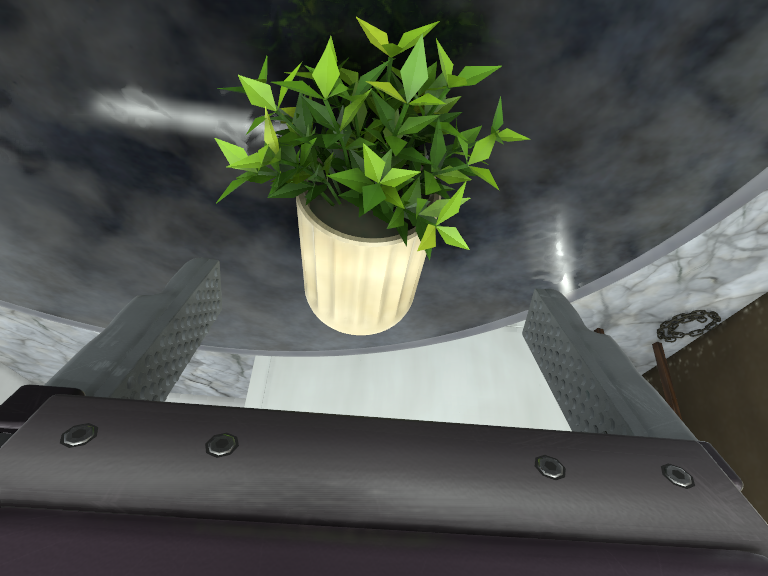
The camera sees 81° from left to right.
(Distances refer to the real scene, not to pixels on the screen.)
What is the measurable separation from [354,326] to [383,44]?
0.412ft

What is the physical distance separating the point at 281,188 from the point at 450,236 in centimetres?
6.6

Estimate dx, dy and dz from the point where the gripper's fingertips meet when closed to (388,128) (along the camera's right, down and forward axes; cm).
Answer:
(0.4, -5.6, -1.4)

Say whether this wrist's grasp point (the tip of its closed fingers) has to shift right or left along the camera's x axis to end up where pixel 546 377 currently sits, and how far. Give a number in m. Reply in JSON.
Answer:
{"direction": "right", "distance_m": 0.054}

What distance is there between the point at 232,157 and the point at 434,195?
0.078m

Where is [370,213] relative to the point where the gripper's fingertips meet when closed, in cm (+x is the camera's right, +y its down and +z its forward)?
(-0.3, -3.3, 1.4)

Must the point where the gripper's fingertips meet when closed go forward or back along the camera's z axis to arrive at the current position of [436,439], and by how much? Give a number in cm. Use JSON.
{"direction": "back", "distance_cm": 9.1}

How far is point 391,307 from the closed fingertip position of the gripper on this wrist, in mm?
53

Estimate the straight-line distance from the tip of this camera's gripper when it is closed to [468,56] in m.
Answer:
0.094

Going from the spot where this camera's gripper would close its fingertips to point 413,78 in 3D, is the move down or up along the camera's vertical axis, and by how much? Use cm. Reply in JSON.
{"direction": "up", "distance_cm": 6.7}

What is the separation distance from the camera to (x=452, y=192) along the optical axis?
223mm

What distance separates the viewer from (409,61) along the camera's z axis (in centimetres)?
13.6

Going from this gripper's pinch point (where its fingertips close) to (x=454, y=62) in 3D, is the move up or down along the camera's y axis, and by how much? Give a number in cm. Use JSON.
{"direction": "up", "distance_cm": 8.7}

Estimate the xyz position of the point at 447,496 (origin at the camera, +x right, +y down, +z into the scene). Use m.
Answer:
(0.009, 0.029, 0.064)

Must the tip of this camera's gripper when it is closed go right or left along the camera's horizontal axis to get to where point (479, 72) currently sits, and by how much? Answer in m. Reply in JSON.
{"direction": "right", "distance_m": 0.033}

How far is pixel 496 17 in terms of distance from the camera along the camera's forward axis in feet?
0.503

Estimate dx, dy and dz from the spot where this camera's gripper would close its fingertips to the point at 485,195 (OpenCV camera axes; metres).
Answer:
(0.053, -0.049, 0.060)

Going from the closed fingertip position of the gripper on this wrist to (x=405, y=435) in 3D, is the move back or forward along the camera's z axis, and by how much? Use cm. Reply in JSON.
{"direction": "back", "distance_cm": 9.0}

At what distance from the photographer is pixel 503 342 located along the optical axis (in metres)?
1.690

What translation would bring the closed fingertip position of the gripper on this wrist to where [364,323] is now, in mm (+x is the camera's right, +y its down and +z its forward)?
(-7, 14, 57)
